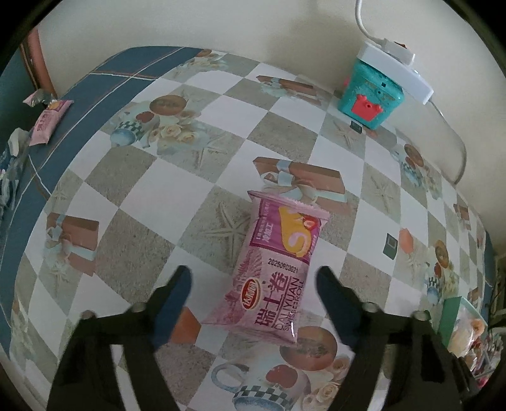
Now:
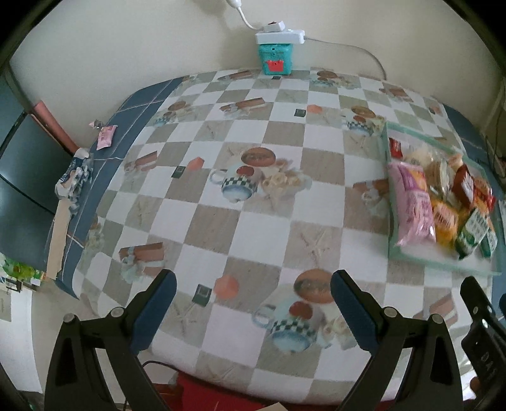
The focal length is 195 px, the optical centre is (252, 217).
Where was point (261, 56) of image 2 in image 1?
[354, 82]
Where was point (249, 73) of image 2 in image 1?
[312, 92]
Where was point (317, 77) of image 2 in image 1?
[405, 156]
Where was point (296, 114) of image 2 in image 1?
[385, 247]
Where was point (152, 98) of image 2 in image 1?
[139, 69]
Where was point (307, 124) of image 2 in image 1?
[394, 278]
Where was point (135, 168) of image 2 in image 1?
[60, 243]
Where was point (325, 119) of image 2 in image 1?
[412, 269]
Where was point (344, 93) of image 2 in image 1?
[431, 207]
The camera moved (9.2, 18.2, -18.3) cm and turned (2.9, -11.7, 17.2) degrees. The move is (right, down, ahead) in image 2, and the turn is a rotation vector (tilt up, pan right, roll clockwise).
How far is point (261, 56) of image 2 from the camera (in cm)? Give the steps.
Same point in image 1: (354, 82)
Lens distortion: too large to triangulate
Depth by eye ≈ 35.5 cm
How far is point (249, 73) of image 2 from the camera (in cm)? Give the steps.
Same point in image 1: (312, 92)
Lens distortion: too large to triangulate
Depth by eye ≈ 42.1 cm
